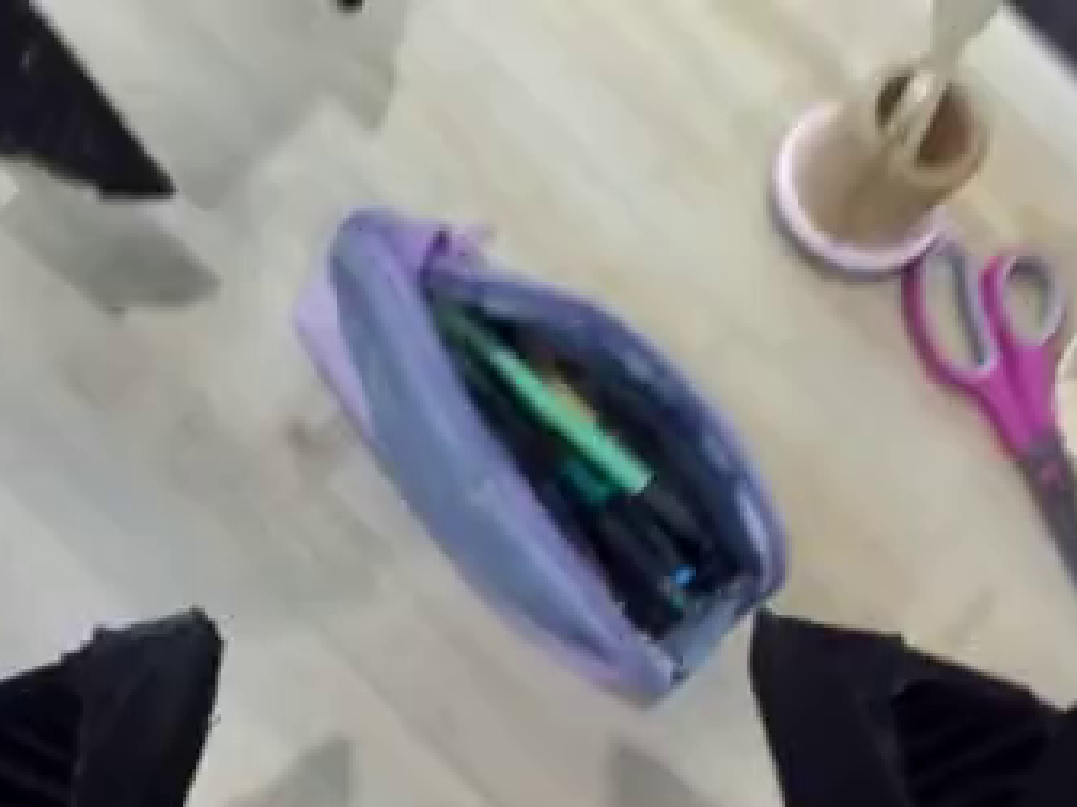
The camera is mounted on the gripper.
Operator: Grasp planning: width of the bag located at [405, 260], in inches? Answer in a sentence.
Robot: To fit around the bag located at [405, 260], the fingers should spread 4.1 inches.
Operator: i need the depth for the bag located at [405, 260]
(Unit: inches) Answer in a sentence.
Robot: The camera is separated from the bag located at [405, 260] by 15.9 inches.
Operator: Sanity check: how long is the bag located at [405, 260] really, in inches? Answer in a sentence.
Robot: Taking its longest dimension, the bag located at [405, 260] measures about 8.1 inches.
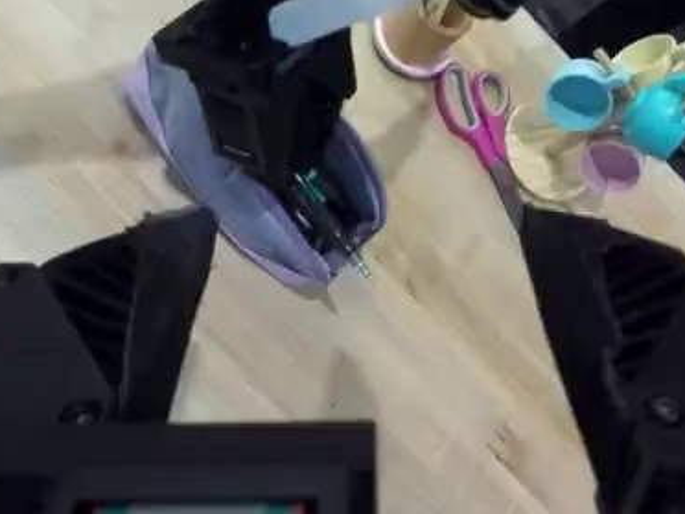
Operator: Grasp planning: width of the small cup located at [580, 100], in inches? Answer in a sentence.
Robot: To fit around the small cup located at [580, 100], the fingers should spread 2.1 inches.
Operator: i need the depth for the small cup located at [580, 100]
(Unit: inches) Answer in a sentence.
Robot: The camera is separated from the small cup located at [580, 100] by 22.2 inches.
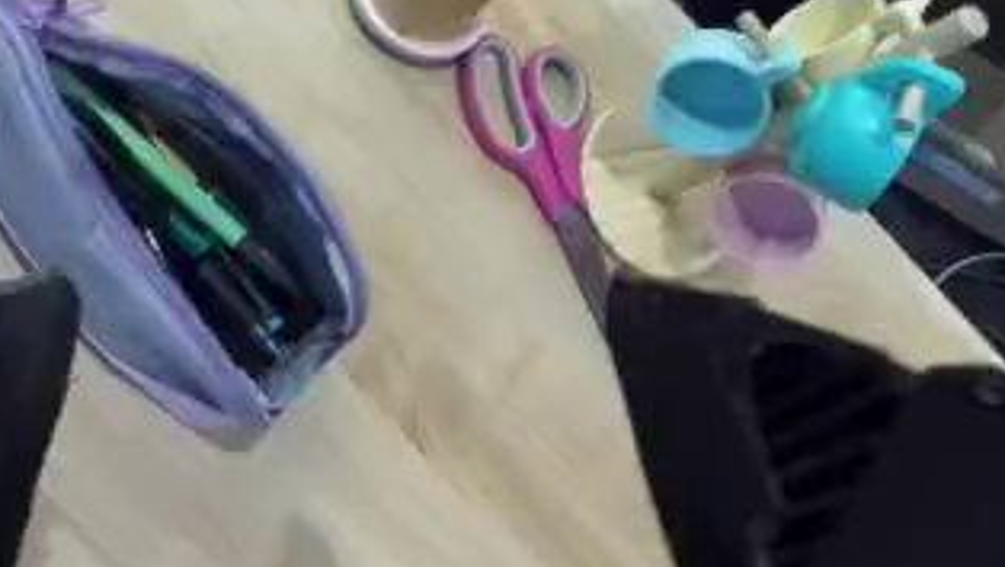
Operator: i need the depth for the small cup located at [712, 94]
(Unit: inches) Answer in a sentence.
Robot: The camera is separated from the small cup located at [712, 94] by 21.7 inches.
